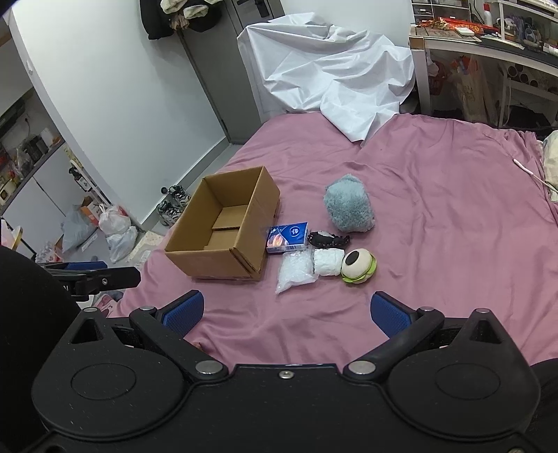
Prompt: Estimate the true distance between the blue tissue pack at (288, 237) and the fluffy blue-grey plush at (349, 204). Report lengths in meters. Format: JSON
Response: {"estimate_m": 0.124}

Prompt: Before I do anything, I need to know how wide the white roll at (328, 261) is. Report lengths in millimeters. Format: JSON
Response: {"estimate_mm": 41}

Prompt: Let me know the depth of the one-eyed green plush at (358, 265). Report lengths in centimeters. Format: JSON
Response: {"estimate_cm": 34.7}

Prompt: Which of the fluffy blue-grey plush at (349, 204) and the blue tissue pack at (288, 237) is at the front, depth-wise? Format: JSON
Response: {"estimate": "fluffy blue-grey plush"}

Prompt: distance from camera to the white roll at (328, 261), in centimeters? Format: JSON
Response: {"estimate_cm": 37.9}

